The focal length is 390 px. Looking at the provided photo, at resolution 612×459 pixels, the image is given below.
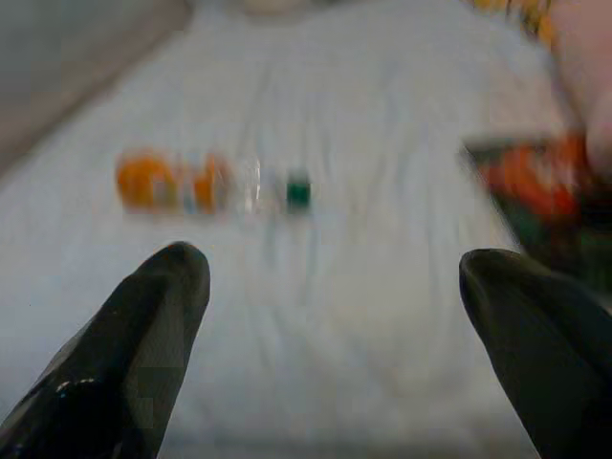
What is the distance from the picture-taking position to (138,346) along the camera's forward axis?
0.201ft

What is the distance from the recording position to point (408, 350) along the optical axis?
275 millimetres

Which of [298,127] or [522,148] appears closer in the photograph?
[522,148]

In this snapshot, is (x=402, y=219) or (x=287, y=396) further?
(x=402, y=219)

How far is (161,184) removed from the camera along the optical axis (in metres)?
0.367

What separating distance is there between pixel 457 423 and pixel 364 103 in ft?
1.376

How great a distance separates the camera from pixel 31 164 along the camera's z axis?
51.1 centimetres

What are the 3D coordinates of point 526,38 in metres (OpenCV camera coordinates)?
(0.390, -0.324, 0.667)

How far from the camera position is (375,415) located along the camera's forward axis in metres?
0.266

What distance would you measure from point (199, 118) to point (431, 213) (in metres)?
0.372

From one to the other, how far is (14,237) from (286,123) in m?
0.335

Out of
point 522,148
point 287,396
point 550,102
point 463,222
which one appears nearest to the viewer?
point 287,396

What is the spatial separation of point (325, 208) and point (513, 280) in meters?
0.301

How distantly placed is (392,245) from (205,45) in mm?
732

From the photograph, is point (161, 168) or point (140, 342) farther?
point (161, 168)

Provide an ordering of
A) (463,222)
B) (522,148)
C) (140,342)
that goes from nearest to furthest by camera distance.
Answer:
(140,342) < (463,222) < (522,148)

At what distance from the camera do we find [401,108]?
1.704ft

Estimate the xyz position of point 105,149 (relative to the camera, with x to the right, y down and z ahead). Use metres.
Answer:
(-0.265, -0.101, 0.517)

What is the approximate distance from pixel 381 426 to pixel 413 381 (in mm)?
38

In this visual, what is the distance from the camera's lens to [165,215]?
15.57 inches

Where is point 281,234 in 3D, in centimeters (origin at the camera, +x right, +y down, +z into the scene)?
(-2.0, 0.9, 35.8)

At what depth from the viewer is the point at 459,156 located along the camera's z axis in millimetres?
414

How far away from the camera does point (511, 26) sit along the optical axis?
737 millimetres
